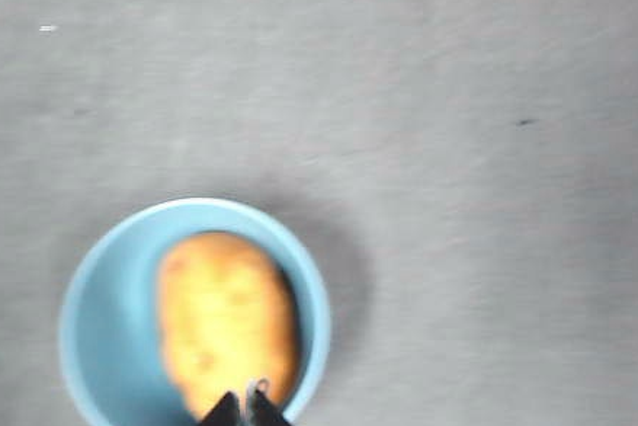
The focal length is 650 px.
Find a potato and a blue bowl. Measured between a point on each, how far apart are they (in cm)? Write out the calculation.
Potato: at (225, 317), depth ~ 28.7 cm
Blue bowl: at (103, 333), depth ~ 32.3 cm
Offset in the image plane ~ 6.2 cm
Depth offset = 32.3 - 28.7 = 3.6 cm
Distance = sqrt(offset in the image plane**2 + depth offset**2) = sqrt(6.2**2 + 3.6**2) = 7.2 cm
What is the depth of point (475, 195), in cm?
34.0
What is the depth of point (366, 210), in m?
0.348
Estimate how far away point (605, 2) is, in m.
0.353
